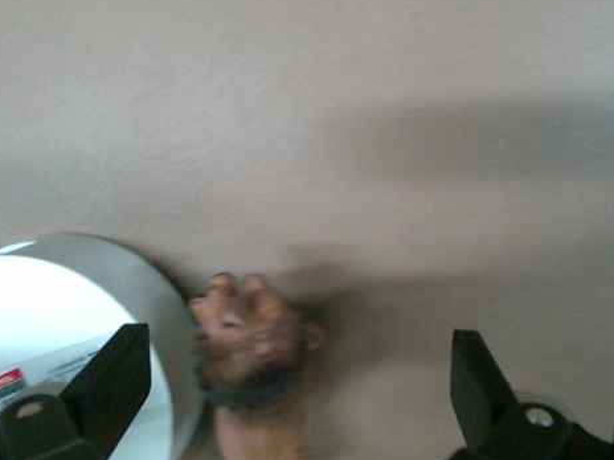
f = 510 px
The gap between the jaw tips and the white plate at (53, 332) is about 9 centimeters.
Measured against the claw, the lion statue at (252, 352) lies left.
